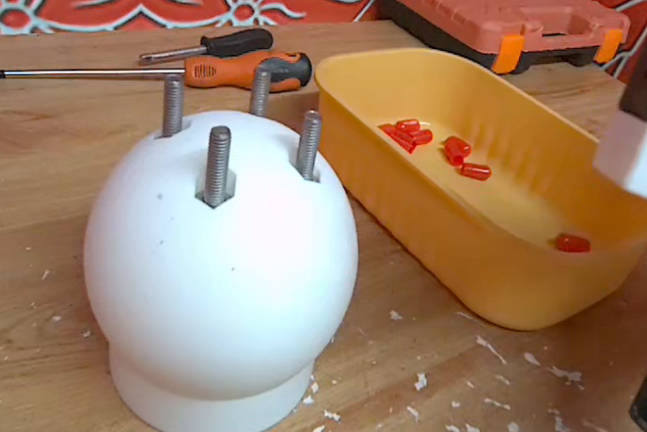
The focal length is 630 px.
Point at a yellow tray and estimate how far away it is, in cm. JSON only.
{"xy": [476, 229], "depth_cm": 34.7}
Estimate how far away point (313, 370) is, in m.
0.318
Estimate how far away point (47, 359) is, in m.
0.293
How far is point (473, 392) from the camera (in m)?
0.327
